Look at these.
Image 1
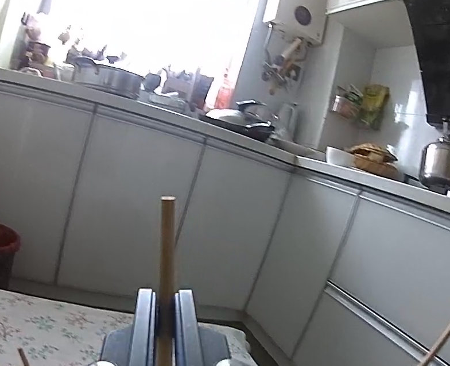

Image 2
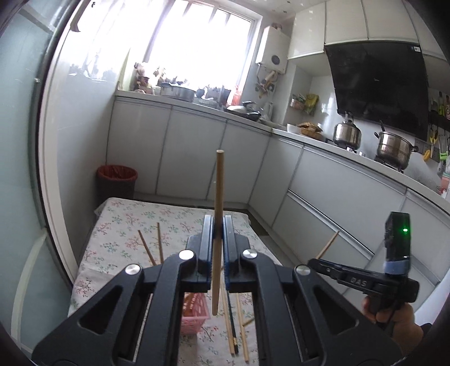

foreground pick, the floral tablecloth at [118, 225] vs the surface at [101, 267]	surface at [101, 267]
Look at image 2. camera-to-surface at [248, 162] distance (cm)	137
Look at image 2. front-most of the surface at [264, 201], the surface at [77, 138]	surface at [77, 138]
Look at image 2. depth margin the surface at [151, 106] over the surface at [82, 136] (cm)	43
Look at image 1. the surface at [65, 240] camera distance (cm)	109
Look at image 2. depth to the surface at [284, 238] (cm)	105
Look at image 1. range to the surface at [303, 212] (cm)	131
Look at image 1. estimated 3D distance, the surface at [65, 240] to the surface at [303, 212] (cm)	87
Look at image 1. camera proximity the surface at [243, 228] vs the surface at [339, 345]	surface at [339, 345]
